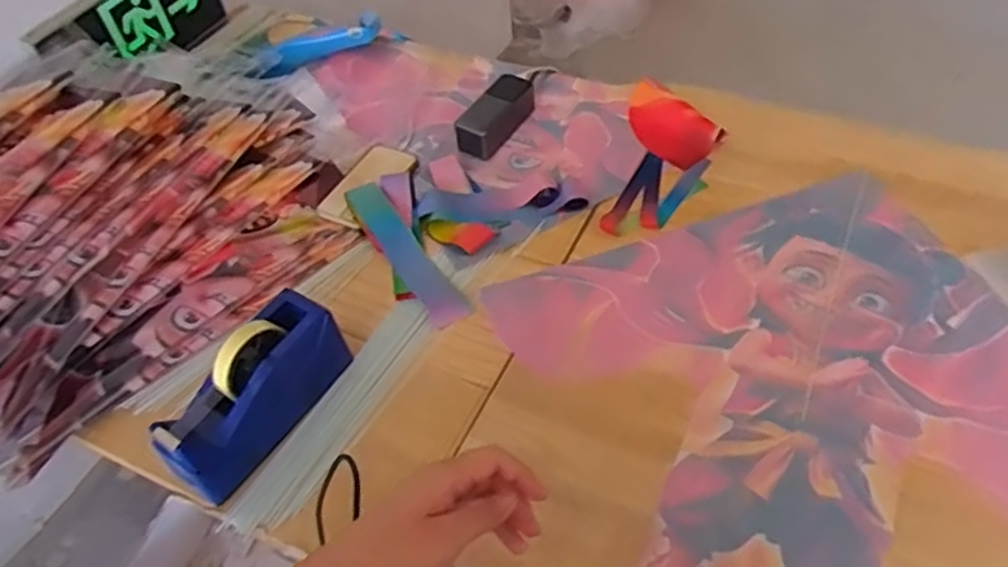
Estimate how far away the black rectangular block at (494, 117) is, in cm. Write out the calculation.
Endpoints: (528, 79), (461, 151)
True size ≈ 14.1 cm
Size in pixels = √((528 - 461)² + (151 - 79)²) = 98 px
Focal length ≈ 740 px
Depth = focal length · true size / size in pixels = 740 · 14.1 / 98 = 106.5 cm
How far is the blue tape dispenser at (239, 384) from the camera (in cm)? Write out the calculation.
Endpoints: (328, 310), (176, 476)
True size ≈ 22.8 cm
Size in pixels = √((328 - 176)² + (476 - 310)²) = 225 px
Depth = focal length · true size / size in pixels = 740 · 22.8 / 225 = 75.0 cm
